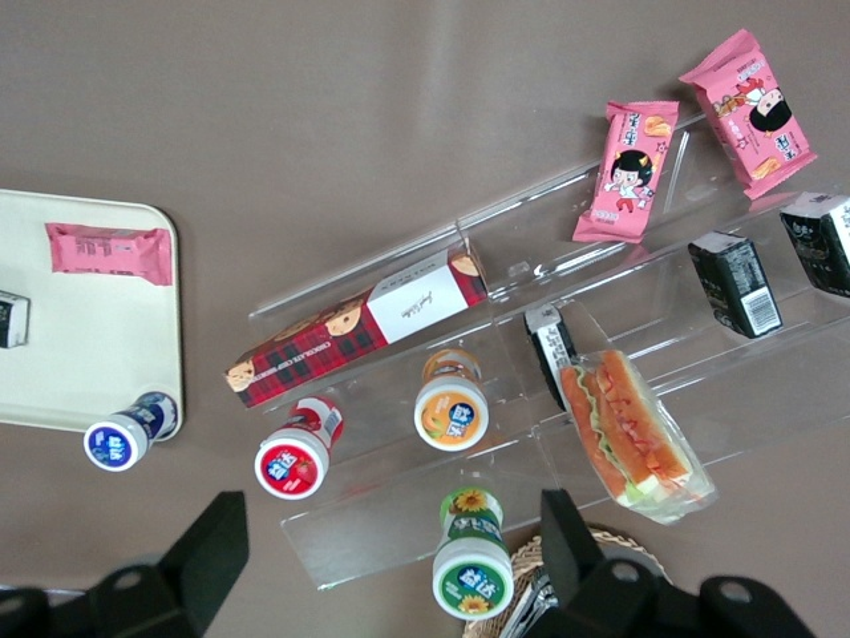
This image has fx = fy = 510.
**Question:** How far must the end effector move forward until its tips are level with the green-lidded cup near [470, 558] (inches)? Just the number.
**Answer:** 6.6

**Question:** How far is the green-lidded cup near [470, 558] displaced sideways from the gripper fingers (inches)?
**Answer:** right: 1.4

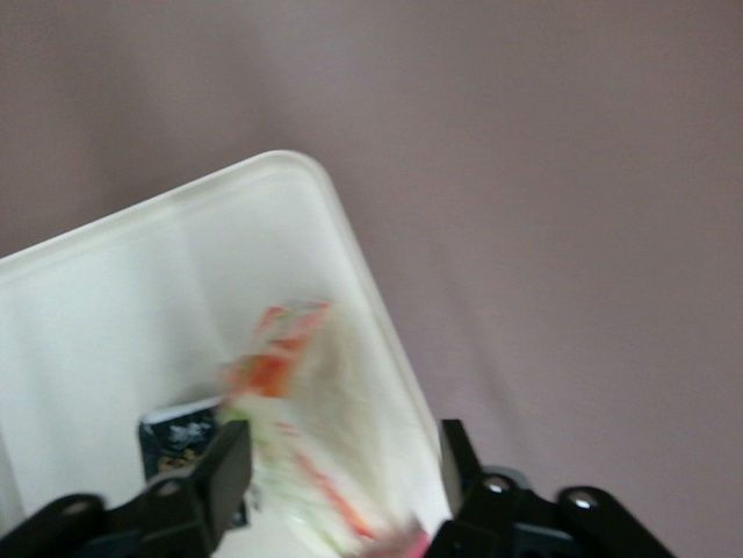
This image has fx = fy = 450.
**Question:** How far must the end effector move forward until its tips are level with the small black pack near [175, 436] (inches)? Just the number.
**Answer:** 3.3

**Question:** How far is the small black pack near [175, 436] displaced sideways from the gripper fingers (inches)?
**Answer:** left: 4.0

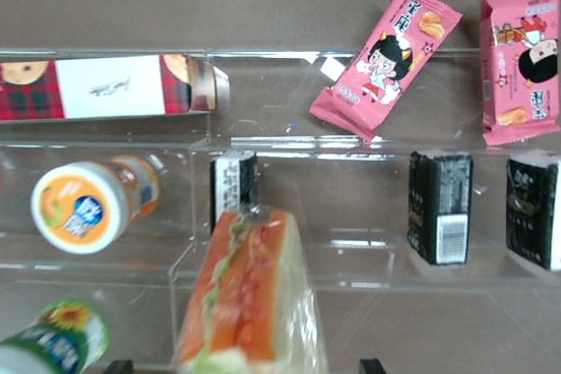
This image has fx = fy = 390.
**Question:** How far must the end effector move forward until its tips are level with the small black cartons near [440, 207] (inches)? Just the number.
**Answer:** 4.2

**Question:** How far is the long red plaid box near [78, 86] displaced sideways from the gripper fingers (inches)?
**Answer:** left: 5.1

